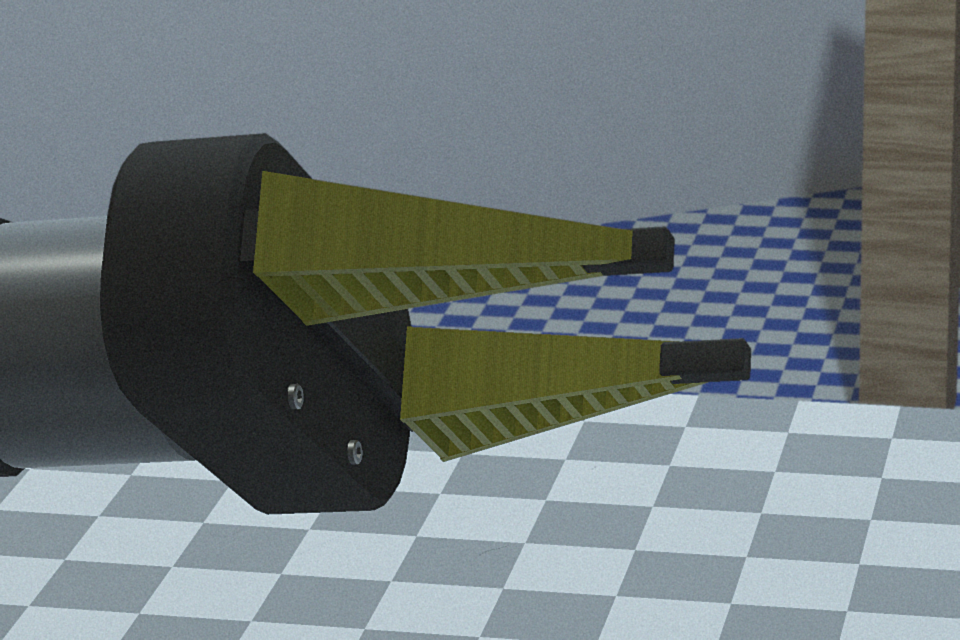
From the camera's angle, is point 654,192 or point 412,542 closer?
point 412,542

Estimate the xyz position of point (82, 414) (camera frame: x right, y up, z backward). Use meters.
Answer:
(-0.079, -0.019, -0.699)

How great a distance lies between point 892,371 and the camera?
10.175 feet

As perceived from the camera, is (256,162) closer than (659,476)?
Yes

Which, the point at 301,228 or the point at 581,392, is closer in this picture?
the point at 301,228

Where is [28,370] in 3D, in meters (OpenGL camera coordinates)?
(-0.090, -0.010, -0.699)

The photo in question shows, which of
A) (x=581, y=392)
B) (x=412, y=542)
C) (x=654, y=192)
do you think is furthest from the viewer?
(x=654, y=192)

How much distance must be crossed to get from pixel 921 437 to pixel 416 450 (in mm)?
151

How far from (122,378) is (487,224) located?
77mm

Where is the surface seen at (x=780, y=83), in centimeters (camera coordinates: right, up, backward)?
(32.4, 25.5, -377.9)

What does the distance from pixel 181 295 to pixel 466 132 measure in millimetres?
3012

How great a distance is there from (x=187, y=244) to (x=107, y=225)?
0.061ft

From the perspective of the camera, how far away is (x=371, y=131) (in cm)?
362.5

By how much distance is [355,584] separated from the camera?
952 millimetres

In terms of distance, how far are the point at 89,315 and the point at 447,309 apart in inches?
110.87

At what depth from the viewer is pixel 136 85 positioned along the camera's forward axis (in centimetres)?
351.8

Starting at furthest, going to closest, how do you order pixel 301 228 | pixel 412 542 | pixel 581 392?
1. pixel 412 542
2. pixel 581 392
3. pixel 301 228

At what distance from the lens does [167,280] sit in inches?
26.00

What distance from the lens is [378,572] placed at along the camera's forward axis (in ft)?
3.147

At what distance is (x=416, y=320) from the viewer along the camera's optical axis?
348.1 cm

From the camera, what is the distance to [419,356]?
0.728 m

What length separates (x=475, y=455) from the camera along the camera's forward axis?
1038 mm

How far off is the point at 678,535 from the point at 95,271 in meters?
0.318
